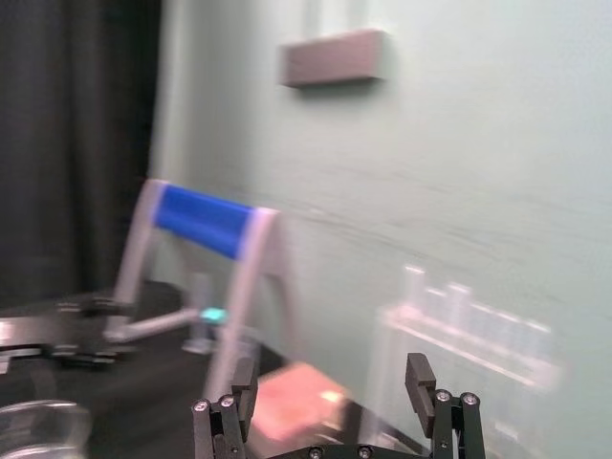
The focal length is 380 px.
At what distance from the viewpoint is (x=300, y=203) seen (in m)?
0.944

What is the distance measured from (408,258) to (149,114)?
923mm

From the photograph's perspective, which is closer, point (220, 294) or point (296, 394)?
point (296, 394)

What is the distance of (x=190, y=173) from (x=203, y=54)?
15.21 inches

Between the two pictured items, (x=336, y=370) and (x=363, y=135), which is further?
(x=336, y=370)

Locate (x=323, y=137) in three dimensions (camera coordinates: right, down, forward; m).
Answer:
(0.032, -0.226, 0.865)

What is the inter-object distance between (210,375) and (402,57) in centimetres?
65.1

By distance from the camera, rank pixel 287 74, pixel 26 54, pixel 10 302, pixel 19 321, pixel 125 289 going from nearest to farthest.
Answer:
pixel 19 321 < pixel 125 289 < pixel 287 74 < pixel 26 54 < pixel 10 302

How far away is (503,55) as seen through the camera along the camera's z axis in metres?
0.587

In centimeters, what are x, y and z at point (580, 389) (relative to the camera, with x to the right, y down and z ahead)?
(40.8, 23.2, 56.1)

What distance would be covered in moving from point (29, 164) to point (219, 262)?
592mm

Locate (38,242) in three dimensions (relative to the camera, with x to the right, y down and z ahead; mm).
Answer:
(-786, 20, 1081)

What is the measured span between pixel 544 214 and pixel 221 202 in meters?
0.482

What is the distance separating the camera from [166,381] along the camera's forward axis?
54.8 centimetres

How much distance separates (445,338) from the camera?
0.369 metres

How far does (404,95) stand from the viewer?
71.1 centimetres

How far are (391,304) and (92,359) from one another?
0.554 metres

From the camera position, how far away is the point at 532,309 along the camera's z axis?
597 mm

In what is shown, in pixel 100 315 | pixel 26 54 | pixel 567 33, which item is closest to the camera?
pixel 100 315

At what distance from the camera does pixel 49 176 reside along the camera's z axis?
1.046m

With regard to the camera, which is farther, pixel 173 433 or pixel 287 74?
pixel 287 74

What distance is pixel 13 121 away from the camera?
3.301 feet

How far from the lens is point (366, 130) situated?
780 mm
